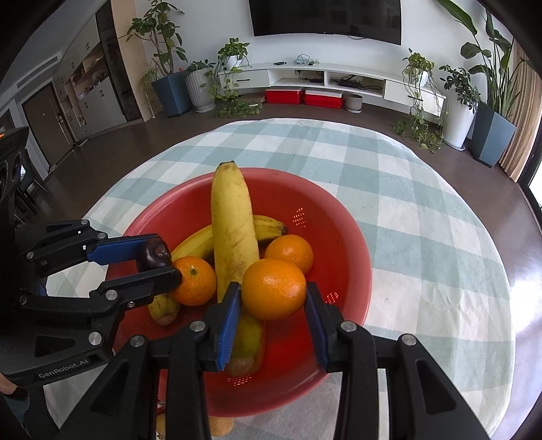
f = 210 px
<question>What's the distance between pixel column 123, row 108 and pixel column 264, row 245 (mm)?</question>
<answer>3442</answer>
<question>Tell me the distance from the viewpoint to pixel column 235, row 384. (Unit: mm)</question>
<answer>91</answer>
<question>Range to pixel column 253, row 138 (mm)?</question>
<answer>338</answer>
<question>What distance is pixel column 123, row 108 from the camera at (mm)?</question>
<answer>2041</answer>
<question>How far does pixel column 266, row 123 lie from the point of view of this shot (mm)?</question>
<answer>378</answer>
